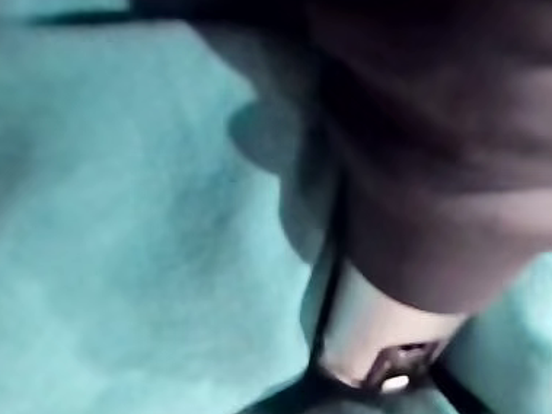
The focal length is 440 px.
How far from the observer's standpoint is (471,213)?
2.33 inches

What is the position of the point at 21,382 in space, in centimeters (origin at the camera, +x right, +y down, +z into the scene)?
(-3.5, 2.5, 6.5)

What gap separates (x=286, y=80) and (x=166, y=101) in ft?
0.060

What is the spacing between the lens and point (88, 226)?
0.066 meters

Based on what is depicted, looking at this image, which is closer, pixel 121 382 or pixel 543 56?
pixel 543 56

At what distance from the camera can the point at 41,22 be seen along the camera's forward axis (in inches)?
2.50

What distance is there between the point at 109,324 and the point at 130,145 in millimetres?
28

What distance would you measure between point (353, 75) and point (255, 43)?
16 mm

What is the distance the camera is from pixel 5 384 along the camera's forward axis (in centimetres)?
6.5

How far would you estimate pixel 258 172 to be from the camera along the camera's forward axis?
0.231 feet

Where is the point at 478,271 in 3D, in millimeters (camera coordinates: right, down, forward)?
(31, 10, 64)

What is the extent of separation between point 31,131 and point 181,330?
3.6 cm

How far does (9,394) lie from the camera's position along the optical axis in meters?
0.065

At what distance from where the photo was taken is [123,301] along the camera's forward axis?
2.75 inches

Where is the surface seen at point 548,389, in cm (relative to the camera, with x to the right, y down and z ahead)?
(5.4, 3.6, 8.0)

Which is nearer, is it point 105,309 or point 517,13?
point 517,13

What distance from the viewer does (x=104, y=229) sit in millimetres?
67

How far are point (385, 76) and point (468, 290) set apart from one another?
3.6 cm

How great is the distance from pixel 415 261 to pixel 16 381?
60mm

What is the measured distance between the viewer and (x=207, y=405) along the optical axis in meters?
0.077
